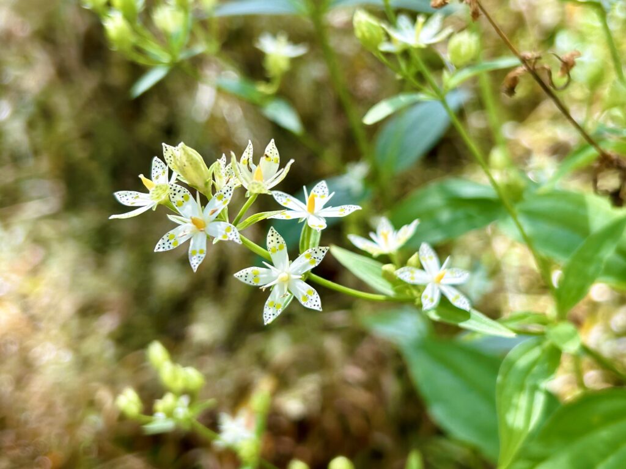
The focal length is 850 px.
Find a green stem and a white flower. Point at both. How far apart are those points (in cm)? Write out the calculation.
Green stem: at (486, 170), depth ≈ 22.0 cm
White flower: at (283, 277), depth ≈ 19.6 cm
Difference across the image ≈ 5.8 cm
Depth difference = 22.0 - 19.6 = 2.4 cm
Distance = √(difference across the image² + depth difference²) = √(5.8² + 2.4²) = 6.3 cm
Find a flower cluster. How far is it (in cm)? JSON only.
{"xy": [305, 209], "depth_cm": 20.1}
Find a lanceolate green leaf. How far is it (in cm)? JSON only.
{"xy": [447, 210], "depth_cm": 27.8}
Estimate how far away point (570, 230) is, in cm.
26.2
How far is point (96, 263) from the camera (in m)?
0.38
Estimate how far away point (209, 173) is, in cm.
19.6
